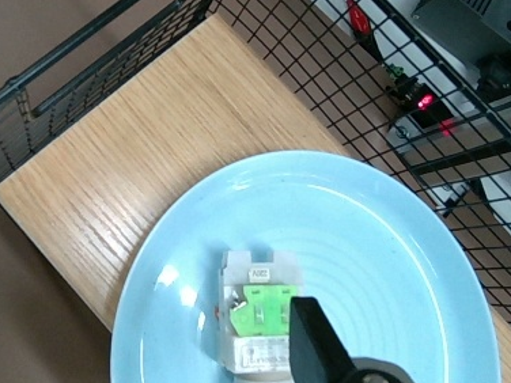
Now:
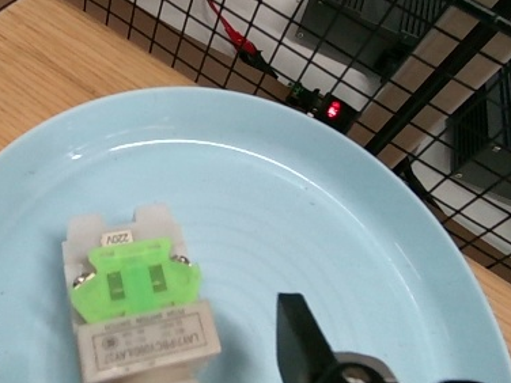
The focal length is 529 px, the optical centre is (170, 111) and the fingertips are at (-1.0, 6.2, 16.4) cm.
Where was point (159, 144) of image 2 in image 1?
[293, 186]
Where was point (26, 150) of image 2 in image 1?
[203, 188]
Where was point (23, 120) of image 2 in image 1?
[194, 145]
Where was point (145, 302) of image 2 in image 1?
[275, 329]
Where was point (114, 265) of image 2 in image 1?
[259, 300]
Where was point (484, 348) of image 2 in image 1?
[486, 379]
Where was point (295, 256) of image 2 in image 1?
[371, 290]
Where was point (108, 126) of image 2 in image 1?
[259, 171]
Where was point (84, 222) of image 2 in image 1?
[240, 256]
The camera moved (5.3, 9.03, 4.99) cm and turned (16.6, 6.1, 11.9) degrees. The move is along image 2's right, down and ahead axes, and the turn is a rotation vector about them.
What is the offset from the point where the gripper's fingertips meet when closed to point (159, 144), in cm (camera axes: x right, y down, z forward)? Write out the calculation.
Same point in image 1: (293, 186)
Lens distortion: small
Without the rotation = (293, 186) rotated by (-16.6, -6.1, -11.9) degrees = (272, 325)
Disparity in y = 325 - 144 = 181 px
Pixels from centre = 325 - 111 = 214 px
Depth = (focal length × move down - pixels from centre × move ahead) / disparity = (529 × 9.03 - 214 × 4.99) / 181 = (4776.87 - 1067.86) / 181 = 3709.01 / 181 = 20.5 cm
Right of the camera = (x - centre x) × depth / focal length = (159 - 170) × 20.5 / 529 = -0.4 cm
Down from the camera = (y - centre y) × depth / focal length = (144 - 111) × 20.5 / 529 = 1.3 cm
From the fingertips = (right, down, depth) - fingertips = (-0.4, 1.3, 20.5) - (-1.0, 6.2, 16.4) = (0.6, -4.9, 4.1) cm
Between the fingers? no
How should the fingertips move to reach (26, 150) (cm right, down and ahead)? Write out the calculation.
Same point in image 1: (203, 188)
Lens distortion: small
Without the rotation = (203, 188) rotated by (-16.6, -6.1, -11.9) degrees = (180, 351)
Disparity in y = 351 - 150 = 201 px
Pixels from centre = 351 - 111 = 240 px
Depth = (focal length × move down - pixels from centre × move ahead) / disparity = (529 × 9.03 - 240 × 4.99) / 201 = (4776.87 - 1197.6) / 201 = 3579.27 / 201 = 17.8 cm
Right of the camera = (x - centre x) × depth / focal length = (26 - 170) × 17.8 / 529 = -4.8 cm
Down from the camera = (y - centre y) × depth / focal length = (150 - 111) × 17.8 / 529 = 1.3 cm
From the fingertips = (right, down, depth) - fingertips = (-4.8, 1.3, 17.8) - (-1.0, 6.2, 16.4) = (-3.8, -4.9, 1.4) cm
Between the fingers? no
